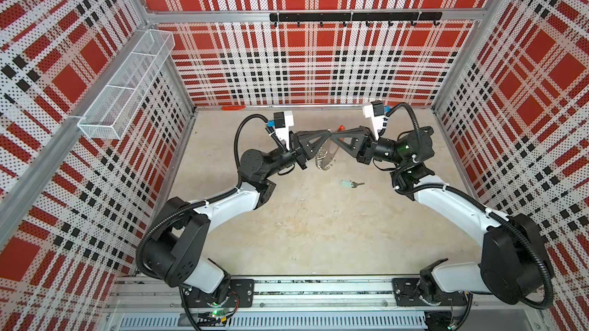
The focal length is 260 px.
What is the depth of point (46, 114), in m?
0.579
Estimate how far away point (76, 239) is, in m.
0.648
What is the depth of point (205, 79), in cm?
117.1
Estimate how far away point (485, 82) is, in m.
0.954
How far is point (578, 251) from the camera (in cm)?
63.4
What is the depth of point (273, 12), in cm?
90.8
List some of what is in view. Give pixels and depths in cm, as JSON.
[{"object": "white wire mesh basket", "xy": [108, 120], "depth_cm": 69.3}, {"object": "black hook rail", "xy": [436, 17], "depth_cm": 90.9}, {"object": "aluminium base rail", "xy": [285, 306], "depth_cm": 73.8}]
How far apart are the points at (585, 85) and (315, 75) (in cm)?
84.5
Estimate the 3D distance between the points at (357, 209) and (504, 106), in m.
0.600
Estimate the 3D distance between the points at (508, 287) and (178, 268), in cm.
54.7
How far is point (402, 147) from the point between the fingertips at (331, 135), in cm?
17.1
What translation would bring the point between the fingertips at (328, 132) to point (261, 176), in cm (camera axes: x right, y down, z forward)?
-16.6, 11.0, -2.2
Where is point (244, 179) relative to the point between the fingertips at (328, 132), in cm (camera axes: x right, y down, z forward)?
-21.0, 11.8, -1.9
